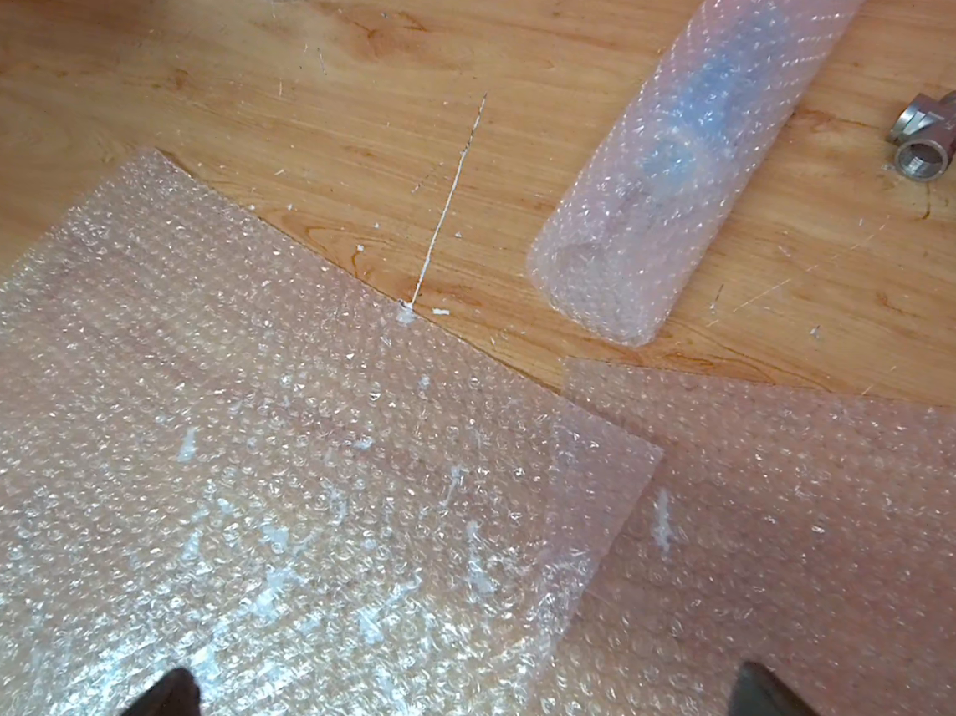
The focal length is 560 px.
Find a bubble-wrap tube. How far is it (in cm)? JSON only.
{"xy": [637, 219], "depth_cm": 26.6}
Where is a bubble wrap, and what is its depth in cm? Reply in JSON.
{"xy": [186, 463], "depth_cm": 30.8}
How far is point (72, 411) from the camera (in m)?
0.33
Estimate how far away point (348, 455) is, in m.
0.30
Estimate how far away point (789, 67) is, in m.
0.31
